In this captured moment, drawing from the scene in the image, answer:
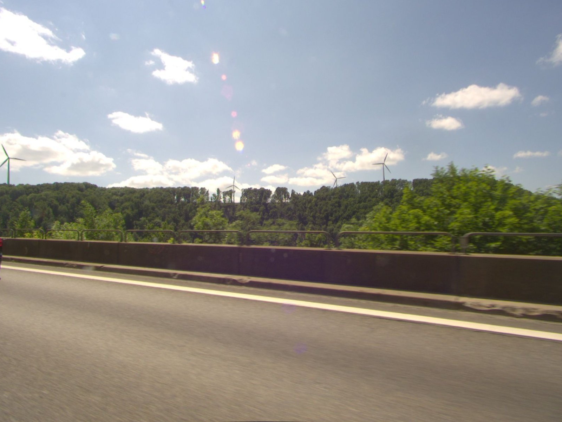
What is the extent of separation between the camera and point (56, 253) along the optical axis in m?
13.0

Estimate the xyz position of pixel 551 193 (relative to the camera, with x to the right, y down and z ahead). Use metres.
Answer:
(8.82, -0.54, 11.81)

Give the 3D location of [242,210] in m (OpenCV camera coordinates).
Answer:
(-1.75, -0.02, 15.41)

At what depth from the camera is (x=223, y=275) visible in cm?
872

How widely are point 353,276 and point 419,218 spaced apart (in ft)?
19.3

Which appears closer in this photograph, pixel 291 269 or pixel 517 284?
pixel 517 284

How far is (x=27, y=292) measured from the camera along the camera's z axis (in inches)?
289

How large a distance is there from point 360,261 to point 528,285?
2833 mm

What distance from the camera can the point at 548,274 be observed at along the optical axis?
5892mm

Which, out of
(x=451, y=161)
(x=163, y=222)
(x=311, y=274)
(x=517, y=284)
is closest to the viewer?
(x=517, y=284)

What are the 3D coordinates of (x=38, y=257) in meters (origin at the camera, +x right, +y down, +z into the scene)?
(-9.59, 1.76, 13.06)

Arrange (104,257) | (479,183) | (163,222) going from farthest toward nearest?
(163,222), (479,183), (104,257)

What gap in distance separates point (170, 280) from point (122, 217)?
2026 cm

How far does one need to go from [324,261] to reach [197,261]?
382 cm

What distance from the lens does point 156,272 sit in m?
9.46

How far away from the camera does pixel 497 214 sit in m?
12.7

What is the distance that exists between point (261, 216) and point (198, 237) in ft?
12.1

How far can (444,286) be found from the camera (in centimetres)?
661

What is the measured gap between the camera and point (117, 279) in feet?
29.2

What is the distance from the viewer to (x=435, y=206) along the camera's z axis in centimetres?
1211

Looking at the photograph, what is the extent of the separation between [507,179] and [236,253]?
10390 millimetres

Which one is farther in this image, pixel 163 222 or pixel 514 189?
pixel 163 222

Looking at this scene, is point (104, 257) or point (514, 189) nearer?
point (104, 257)
